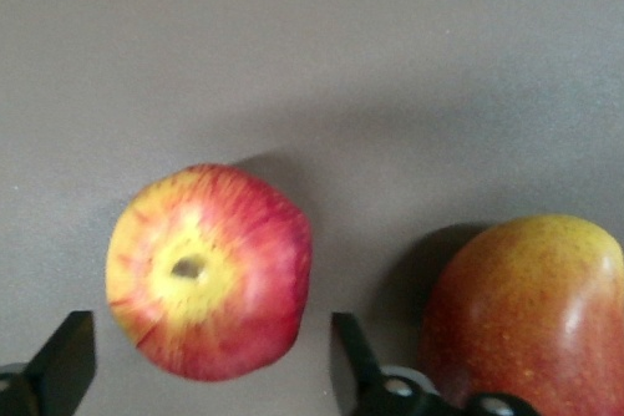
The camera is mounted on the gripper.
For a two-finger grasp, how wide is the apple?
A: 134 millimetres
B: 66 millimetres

B

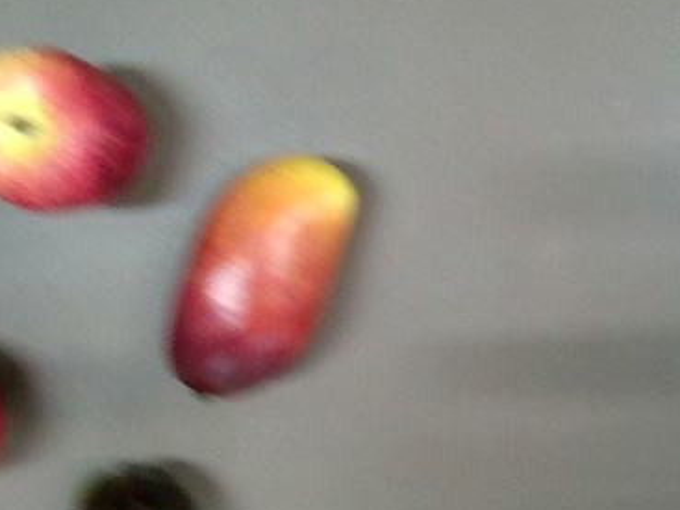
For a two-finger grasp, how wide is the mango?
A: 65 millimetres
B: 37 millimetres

A

